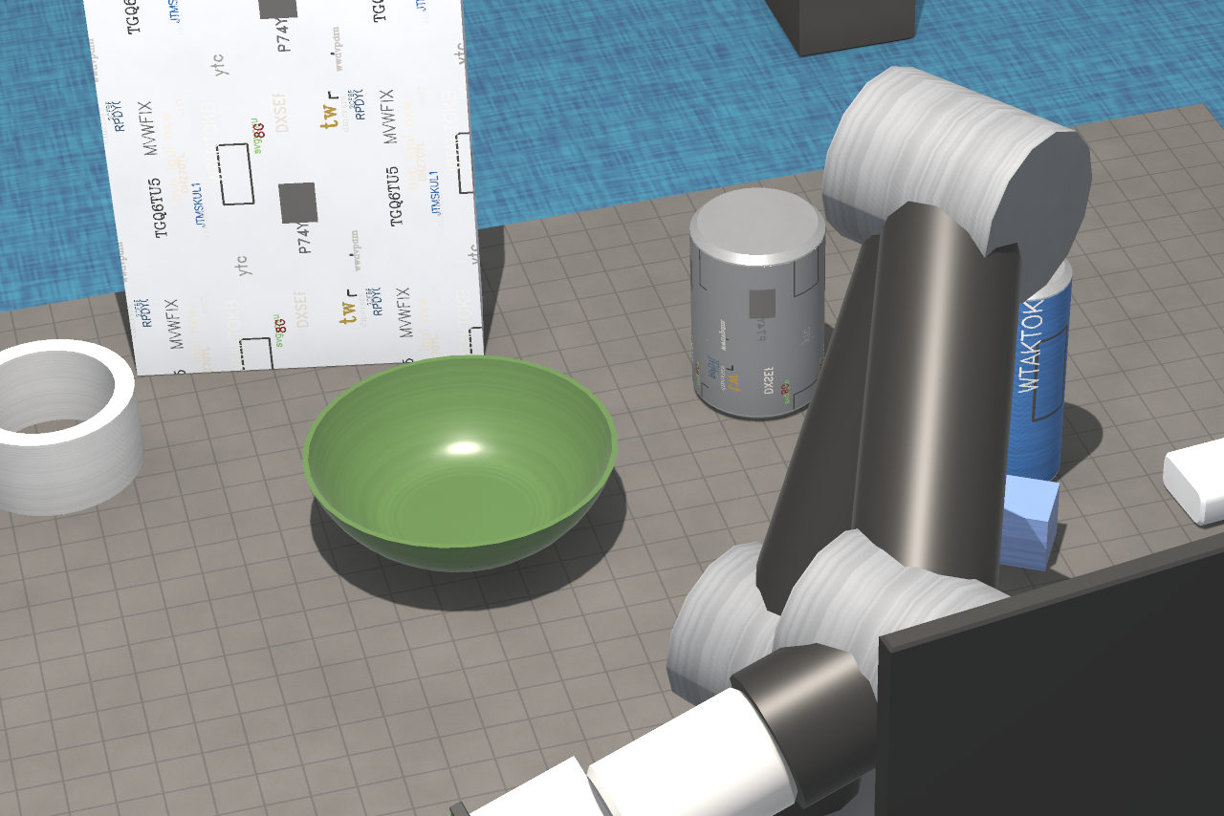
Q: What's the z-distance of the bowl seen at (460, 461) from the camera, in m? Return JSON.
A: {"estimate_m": 1.81}
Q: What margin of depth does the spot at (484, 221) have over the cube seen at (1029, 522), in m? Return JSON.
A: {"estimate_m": 1.52}
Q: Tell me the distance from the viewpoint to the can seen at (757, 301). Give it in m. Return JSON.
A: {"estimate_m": 1.79}
